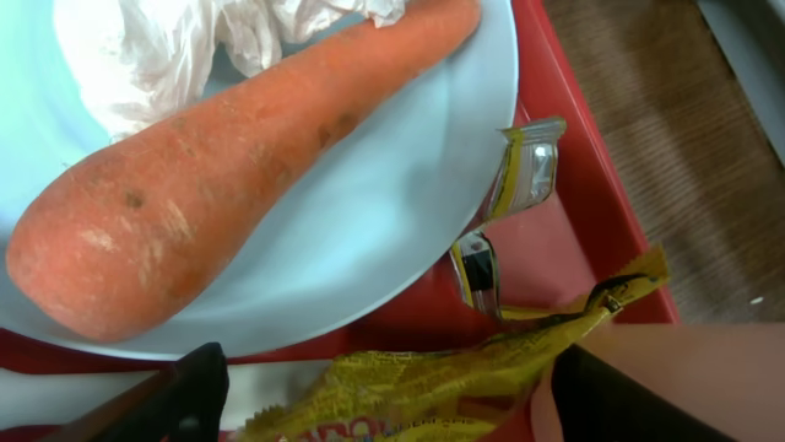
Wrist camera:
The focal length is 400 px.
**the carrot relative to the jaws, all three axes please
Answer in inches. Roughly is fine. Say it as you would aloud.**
Left: two inches, then up: one inch, then back: zero inches

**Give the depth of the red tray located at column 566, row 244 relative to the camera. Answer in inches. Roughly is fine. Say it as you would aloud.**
Six inches

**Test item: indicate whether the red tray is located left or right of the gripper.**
Right

